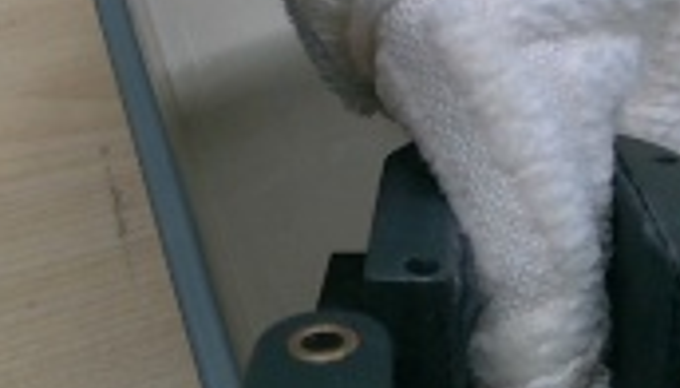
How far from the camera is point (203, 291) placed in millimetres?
117

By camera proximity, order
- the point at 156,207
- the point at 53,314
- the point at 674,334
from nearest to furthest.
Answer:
the point at 674,334
the point at 156,207
the point at 53,314

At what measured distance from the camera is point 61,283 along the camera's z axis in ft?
0.713

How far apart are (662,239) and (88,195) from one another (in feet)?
0.591

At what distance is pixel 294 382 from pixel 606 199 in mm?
41

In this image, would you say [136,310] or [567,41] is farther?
[136,310]

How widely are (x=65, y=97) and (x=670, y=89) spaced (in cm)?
18.8

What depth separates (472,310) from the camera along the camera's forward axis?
90 mm

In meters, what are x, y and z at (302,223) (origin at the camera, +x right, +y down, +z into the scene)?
(-0.009, 0.007, 0.221)

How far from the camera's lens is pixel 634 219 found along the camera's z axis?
83 millimetres

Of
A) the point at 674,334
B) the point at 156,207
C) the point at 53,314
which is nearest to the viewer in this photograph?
the point at 674,334

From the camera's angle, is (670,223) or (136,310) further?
(136,310)

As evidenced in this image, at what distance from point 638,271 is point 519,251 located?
0.040 ft

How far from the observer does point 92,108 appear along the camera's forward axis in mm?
247

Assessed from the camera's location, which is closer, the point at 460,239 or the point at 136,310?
the point at 460,239

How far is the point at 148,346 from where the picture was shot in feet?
0.685

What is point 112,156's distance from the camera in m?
0.238

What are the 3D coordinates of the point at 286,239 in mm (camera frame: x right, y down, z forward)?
(-13, 11, 218)

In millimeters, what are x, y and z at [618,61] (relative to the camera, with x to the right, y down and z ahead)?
(32, -15, 94)

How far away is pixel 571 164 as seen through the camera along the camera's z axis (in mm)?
88

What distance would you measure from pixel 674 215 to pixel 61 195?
183 millimetres

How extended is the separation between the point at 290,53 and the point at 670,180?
17.7cm

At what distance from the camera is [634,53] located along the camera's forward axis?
0.096 m
